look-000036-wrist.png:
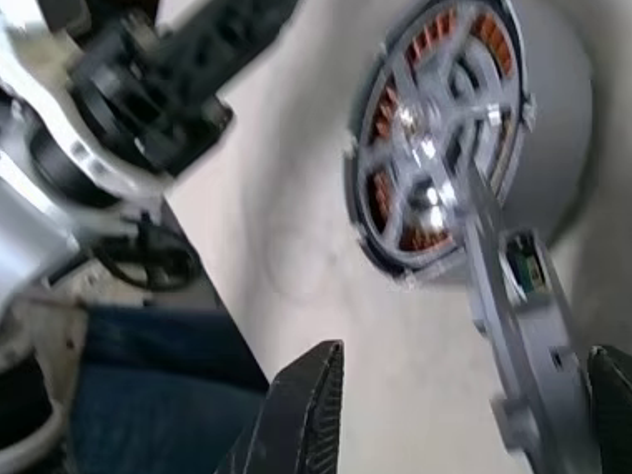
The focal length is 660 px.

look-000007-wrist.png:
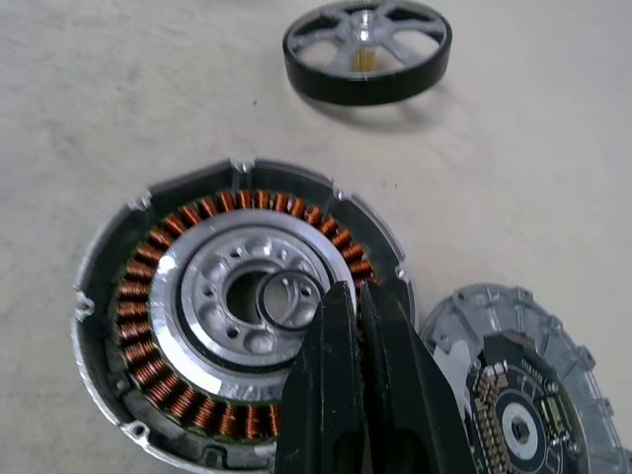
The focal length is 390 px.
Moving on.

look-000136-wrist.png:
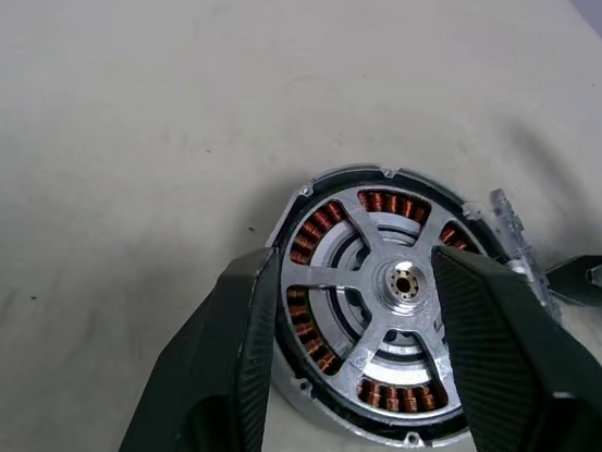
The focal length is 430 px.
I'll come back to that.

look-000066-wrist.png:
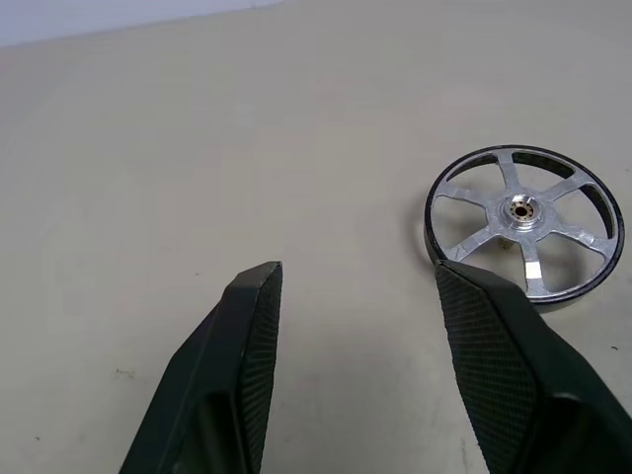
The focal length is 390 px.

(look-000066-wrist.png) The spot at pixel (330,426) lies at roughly 125 mm from the camera.
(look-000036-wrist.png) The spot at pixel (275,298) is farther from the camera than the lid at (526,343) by 211 mm.
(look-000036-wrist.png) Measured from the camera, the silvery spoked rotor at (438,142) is 167 mm away.
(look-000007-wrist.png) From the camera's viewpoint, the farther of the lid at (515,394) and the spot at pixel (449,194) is the spot at pixel (449,194).
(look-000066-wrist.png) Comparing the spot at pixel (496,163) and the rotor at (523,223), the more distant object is the spot at pixel (496,163).
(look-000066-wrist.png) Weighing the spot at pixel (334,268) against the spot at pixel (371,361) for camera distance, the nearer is the spot at pixel (371,361).
